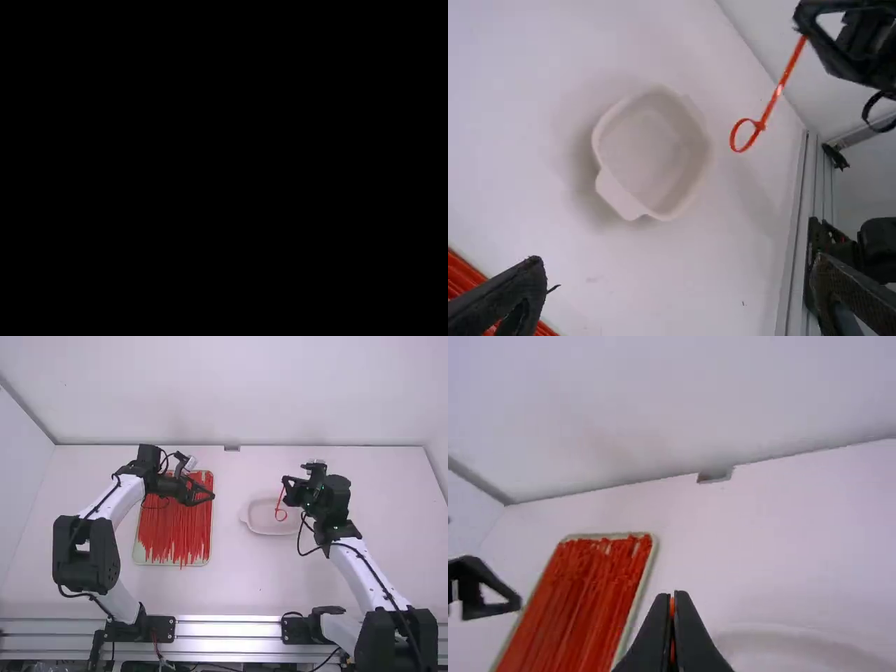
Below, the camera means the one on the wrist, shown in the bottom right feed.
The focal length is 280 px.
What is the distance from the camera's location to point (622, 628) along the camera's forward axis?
37.6cm

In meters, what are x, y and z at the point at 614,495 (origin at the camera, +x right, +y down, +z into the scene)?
(-0.131, -0.027, 0.615)

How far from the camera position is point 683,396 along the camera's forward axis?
41.6cm

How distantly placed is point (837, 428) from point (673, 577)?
1.041 feet

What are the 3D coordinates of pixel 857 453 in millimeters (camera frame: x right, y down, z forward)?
(254, -73, 373)

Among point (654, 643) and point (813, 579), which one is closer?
point (654, 643)

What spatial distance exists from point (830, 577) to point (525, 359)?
21.26 inches

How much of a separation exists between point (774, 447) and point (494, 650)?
605 millimetres

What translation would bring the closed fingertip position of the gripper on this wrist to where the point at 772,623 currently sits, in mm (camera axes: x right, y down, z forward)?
(108, 92, 203)

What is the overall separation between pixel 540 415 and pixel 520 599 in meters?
0.39

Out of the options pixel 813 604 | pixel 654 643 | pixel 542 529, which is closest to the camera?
pixel 654 643

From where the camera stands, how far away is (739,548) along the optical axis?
37.5 cm

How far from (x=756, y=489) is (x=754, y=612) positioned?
18.9 cm

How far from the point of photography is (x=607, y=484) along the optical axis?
666mm

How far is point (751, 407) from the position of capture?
39.9 centimetres

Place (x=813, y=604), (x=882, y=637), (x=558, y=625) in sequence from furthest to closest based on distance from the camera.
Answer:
1. (x=558, y=625)
2. (x=813, y=604)
3. (x=882, y=637)

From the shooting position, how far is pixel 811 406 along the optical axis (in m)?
0.37

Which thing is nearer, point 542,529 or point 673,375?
point 673,375

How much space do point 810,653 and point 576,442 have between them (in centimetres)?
53.3

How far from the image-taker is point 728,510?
0.42m

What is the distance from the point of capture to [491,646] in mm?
500

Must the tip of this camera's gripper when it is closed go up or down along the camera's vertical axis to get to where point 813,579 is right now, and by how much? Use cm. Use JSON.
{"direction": "down", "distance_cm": 4.6}

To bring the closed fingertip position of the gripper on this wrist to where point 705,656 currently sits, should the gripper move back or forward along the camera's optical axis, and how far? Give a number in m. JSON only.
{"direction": "back", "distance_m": 0.039}

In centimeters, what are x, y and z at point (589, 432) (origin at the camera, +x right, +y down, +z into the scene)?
(-16.5, -14.6, 53.9)

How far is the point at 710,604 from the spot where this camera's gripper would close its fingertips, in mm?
271

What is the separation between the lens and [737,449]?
1.538 feet

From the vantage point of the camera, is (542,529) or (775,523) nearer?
(775,523)
